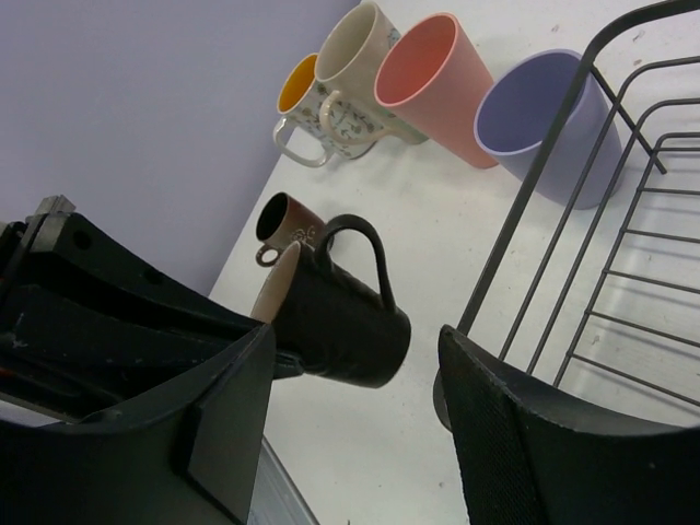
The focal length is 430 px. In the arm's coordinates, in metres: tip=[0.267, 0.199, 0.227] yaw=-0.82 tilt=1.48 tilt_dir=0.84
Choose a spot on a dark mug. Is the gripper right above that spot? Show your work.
Dark mug: pixel (348, 333)
Where the gripper would land: (591, 421)
Gap right in the picture: about -0.049 m
Gap up in the picture: about 0.025 m
Picture right, in the arm's axes = (cos(yaw), sin(yaw)) = (cos(-0.82), sin(-0.82)) = (0.682, -0.731)
Picture up, in the arm's axes = (-sin(yaw), cos(yaw)) = (0.731, 0.682)
Move = gap right * picture right + gap up * picture up = -0.049 * (0.682, -0.731) + 0.025 * (0.731, 0.682) = (-0.015, 0.053) m
Target = tip + move = (0.267, 0.199) + (-0.015, 0.053) = (0.252, 0.252) m
Distance to move = sqrt((-0.015)^2 + 0.053^2) = 0.055 m
Lined up (within 0.02 m)? 0.055 >= 0.02, so no
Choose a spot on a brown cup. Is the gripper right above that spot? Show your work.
Brown cup: pixel (286, 221)
Where the gripper would land: (591, 421)
Gap right in the picture: about -0.241 m
Gap up in the picture: about 0.252 m
Picture right, in the arm's axes = (cos(yaw), sin(yaw)) = (cos(-0.82), sin(-0.82)) = (0.682, -0.731)
Picture up, in the arm's axes = (-sin(yaw), cos(yaw)) = (0.731, 0.682)
Move = gap right * picture right + gap up * picture up = -0.241 * (0.682, -0.731) + 0.252 * (0.731, 0.682) = (0.020, 0.348) m
Target = tip + move = (0.267, 0.199) + (0.020, 0.348) = (0.287, 0.547) m
Distance to move = sqrt(0.020^2 + 0.348^2) = 0.349 m
Lined up (within 0.02 m)? 0.349 >= 0.02, so no
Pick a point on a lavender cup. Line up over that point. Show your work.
Lavender cup: pixel (516, 112)
Where the gripper would land: (591, 421)
Gap right in the picture: about 0.036 m (measured parallel to the ground, though from here the point appears left of the landing spot)
Gap up in the picture: about 0.201 m
Picture right, in the arm's axes = (cos(yaw), sin(yaw)) = (cos(-0.82), sin(-0.82)) = (0.682, -0.731)
Picture up, in the arm's axes = (-sin(yaw), cos(yaw)) = (0.731, 0.682)
Move = gap right * picture right + gap up * picture up = 0.036 * (0.682, -0.731) + 0.201 * (0.731, 0.682) = (0.171, 0.111) m
Target = tip + move = (0.267, 0.199) + (0.171, 0.111) = (0.438, 0.310) m
Distance to move = sqrt(0.171^2 + 0.111^2) = 0.204 m
Lined up already (within 0.02 m)? 0.204 >= 0.02, so no
